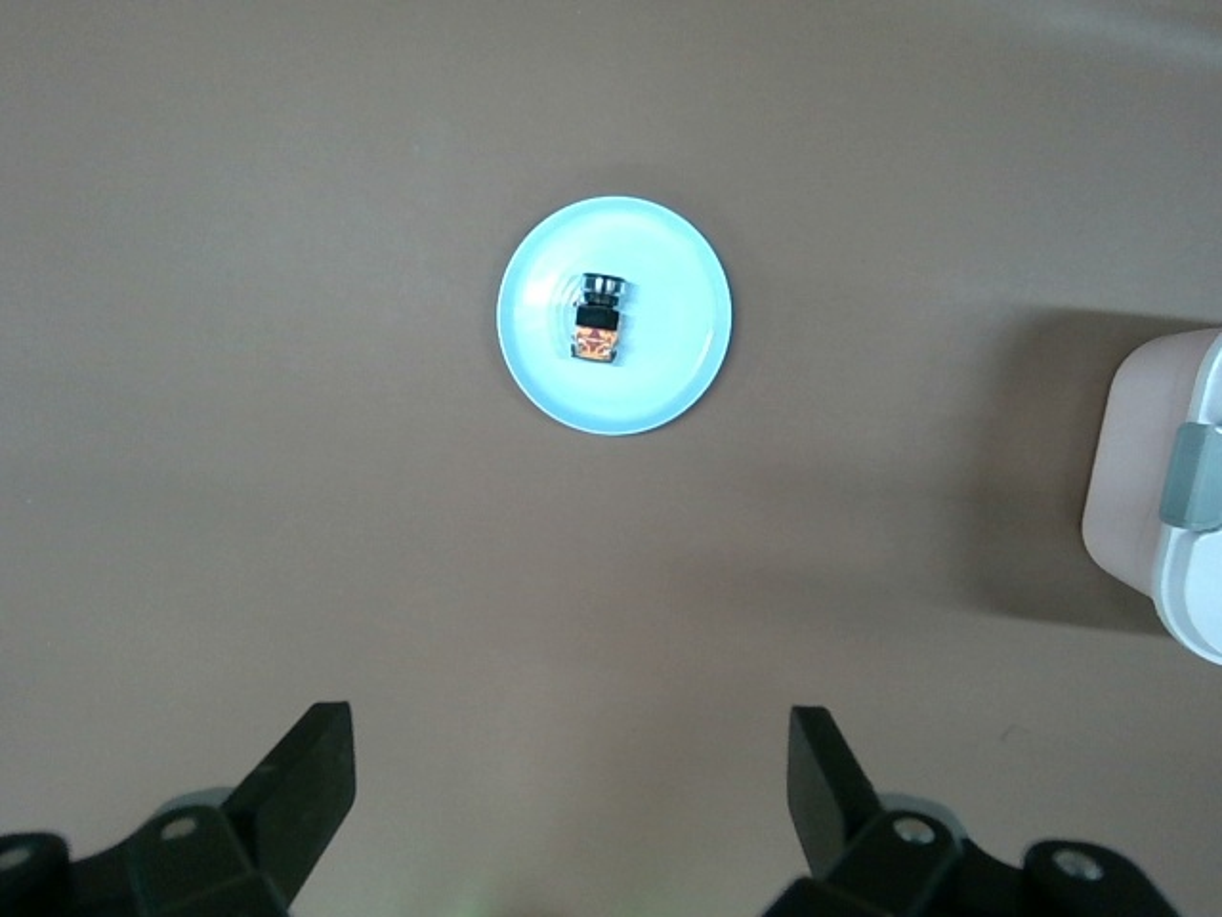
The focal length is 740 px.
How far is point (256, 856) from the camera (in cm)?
11.2
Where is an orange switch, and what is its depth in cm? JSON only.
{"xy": [598, 319], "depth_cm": 57.4}
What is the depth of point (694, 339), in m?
0.594
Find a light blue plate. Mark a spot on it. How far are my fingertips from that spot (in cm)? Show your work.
Where the fingertips would meet: at (570, 746), depth ≈ 16.4 cm
Light blue plate: at (669, 375), depth ≈ 60.0 cm
Forward = object depth - fingertip depth = 60.0 - 16.4 = 43.6 cm
Right of the fingertips ≈ 5.2 cm
Down from the fingertips ≈ -13.6 cm
Total distance = √(forward² + right² + down²) = √(43.6² + 5.2² + (-13.6)²) = 46.0 cm
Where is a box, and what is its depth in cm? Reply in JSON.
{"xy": [1169, 499], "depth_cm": 45.6}
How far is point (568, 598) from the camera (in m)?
0.638
